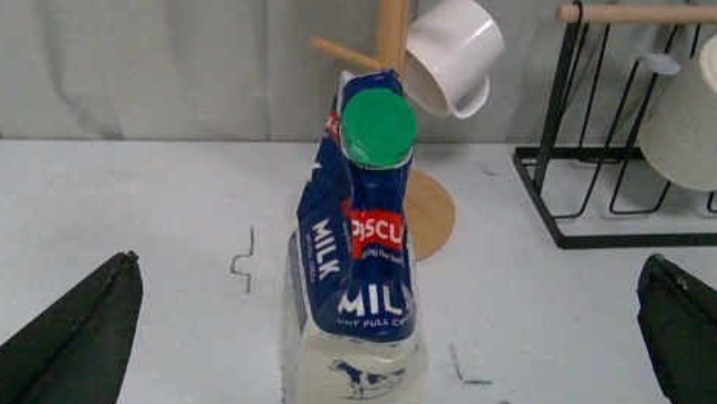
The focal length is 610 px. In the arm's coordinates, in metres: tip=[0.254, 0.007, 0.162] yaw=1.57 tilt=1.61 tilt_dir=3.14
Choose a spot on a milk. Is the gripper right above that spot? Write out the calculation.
Milk: at (352, 289)
Spot straight below the gripper: below the picture
Error right in the picture ≈ 0.008 m
Error up in the picture ≈ 0.117 m
Picture right, in the arm's axes = (cos(yaw), sin(yaw)) = (cos(1.57), sin(1.57)) = (0.001, 1.000)
Picture up, in the arm's axes = (-sin(yaw), cos(yaw)) = (-1.000, 0.001)
Move = error right × picture right + error up × picture up = 0.008 × (0.001, 1.000) + 0.117 × (-1.000, 0.001) = (-0.117, 0.008) m
New position = tip + move = (0.254, 0.007) + (-0.117, 0.008) = (0.137, 0.015) m
Distance to move = √((-0.117)² + 0.008²) = 0.117 m
Lined up (within 0.02 m)? 0.117 ≥ 0.02, so no
